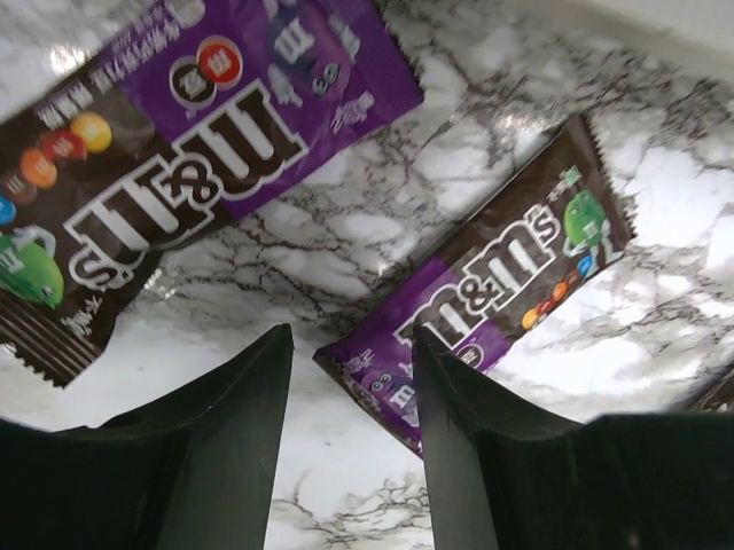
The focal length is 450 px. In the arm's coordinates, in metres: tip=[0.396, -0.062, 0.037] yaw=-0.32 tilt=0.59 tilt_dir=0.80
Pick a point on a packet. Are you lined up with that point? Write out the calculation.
Packet: pixel (554, 226)
Spot straight below the gripper: (337, 313)
Error right in the image ≈ 0.079 m
Error up in the image ≈ 0.031 m
Image right, in the arm's axes = (cos(yaw), sin(yaw)) = (cos(-0.32), sin(-0.32)) = (0.949, -0.315)
Image up, in the arm's axes = (-sin(yaw), cos(yaw)) = (0.315, 0.949)
Move = error right × image right + error up × image up = 0.079 × (0.949, -0.315) + 0.031 × (0.315, 0.949) = (0.085, 0.005) m
Goal = tip + move = (0.396, -0.062) + (0.085, 0.005) = (0.481, -0.057) m
Distance to move = √(0.085² + 0.005²) = 0.085 m
Lined up (within 0.02 m)? 0.085 ≥ 0.02, so no
